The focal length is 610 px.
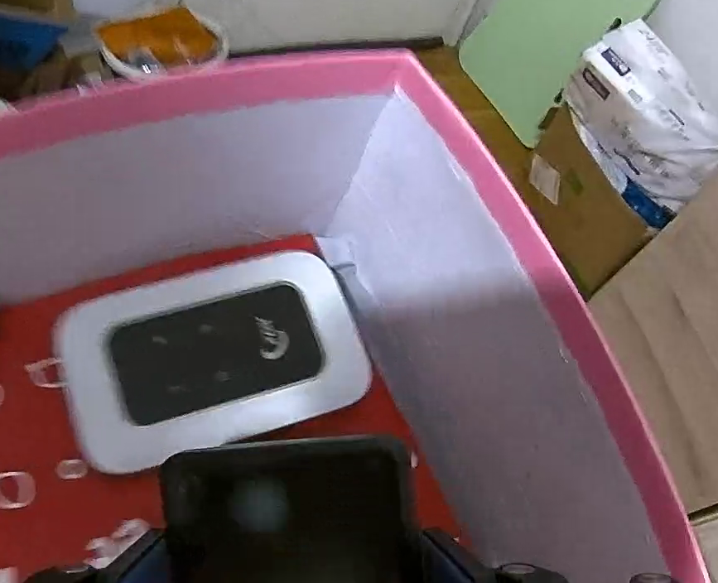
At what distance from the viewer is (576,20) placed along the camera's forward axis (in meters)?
1.27

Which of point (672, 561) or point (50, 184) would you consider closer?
point (672, 561)

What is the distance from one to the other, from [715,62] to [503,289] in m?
1.21

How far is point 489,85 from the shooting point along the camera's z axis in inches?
61.17

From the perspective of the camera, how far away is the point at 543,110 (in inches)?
55.54

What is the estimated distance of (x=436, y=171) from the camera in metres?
0.19

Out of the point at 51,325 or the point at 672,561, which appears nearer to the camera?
the point at 672,561

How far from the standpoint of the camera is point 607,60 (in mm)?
1034

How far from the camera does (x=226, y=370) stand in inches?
8.06

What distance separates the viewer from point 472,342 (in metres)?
0.19

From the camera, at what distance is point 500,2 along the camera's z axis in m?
1.44

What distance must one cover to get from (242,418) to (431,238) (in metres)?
0.09

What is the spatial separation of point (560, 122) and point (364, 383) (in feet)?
3.91

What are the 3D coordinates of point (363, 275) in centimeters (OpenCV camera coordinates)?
(0.2, -0.6, 23.8)

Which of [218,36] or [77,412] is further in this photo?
[218,36]

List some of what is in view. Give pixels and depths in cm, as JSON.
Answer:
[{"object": "black slab", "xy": [295, 575], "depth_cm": 11.4}]

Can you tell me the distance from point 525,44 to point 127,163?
1.44m

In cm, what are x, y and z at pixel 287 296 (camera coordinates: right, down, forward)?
(-2.6, 0.2, 22.4)
